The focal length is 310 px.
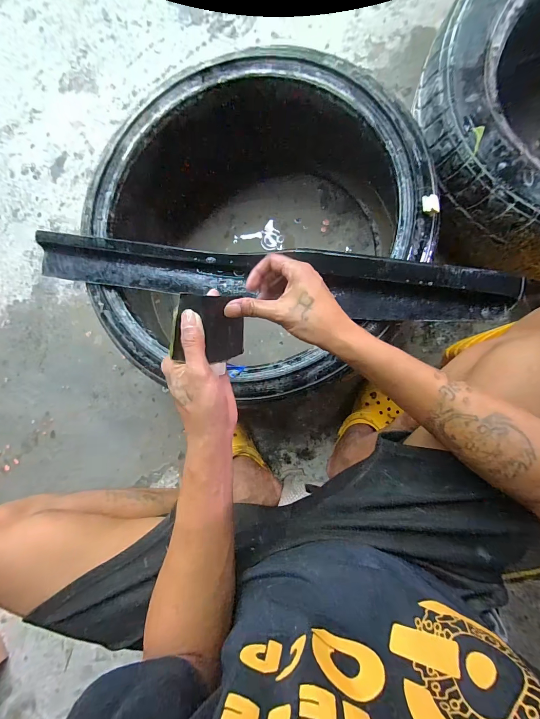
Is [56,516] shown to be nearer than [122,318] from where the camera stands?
Yes

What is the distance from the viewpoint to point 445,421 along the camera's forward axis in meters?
0.294

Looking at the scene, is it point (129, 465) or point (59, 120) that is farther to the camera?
point (59, 120)

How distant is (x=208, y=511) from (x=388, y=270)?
37.8cm

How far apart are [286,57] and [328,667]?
0.790 meters

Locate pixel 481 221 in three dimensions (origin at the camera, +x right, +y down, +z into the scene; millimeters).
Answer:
(353, -230, 518)

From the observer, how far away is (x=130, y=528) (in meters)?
0.442

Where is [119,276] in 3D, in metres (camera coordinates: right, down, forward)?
(-0.260, -0.143, 0.538)

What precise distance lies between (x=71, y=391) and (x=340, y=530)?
0.788 metres

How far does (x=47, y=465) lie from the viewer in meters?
0.847

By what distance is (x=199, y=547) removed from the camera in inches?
12.47

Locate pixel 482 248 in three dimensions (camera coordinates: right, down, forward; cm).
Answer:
(37.7, -19.7, 55.1)

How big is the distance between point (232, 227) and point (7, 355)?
2.407ft

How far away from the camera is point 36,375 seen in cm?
87.0

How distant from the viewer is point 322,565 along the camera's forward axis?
1.040ft

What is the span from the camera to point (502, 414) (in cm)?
28.1

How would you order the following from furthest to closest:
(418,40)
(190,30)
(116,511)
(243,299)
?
(190,30), (418,40), (116,511), (243,299)

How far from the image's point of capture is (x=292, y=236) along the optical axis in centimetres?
76.0

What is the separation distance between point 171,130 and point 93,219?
27.6 cm

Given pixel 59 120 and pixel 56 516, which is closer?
pixel 56 516

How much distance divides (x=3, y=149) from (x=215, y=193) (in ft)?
2.361

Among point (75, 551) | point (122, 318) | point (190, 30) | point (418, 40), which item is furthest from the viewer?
point (190, 30)

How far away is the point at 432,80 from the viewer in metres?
0.514
